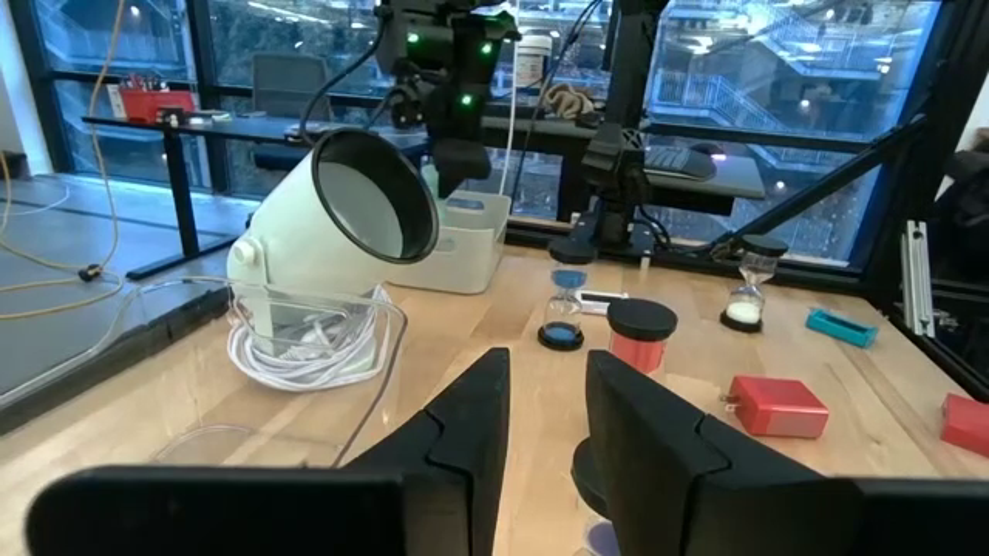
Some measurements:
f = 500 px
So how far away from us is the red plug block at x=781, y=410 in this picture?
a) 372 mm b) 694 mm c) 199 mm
a
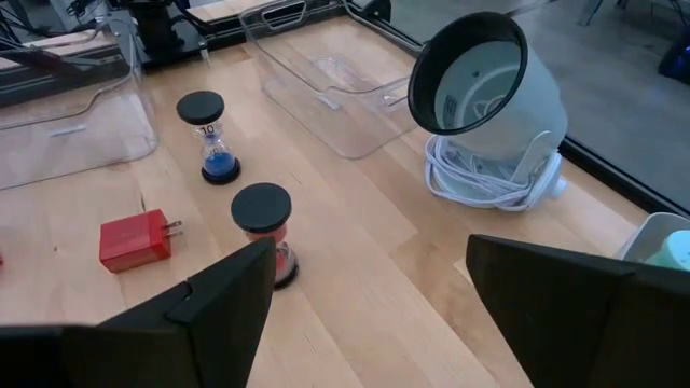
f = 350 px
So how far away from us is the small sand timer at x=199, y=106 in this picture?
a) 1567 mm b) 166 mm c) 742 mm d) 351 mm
d
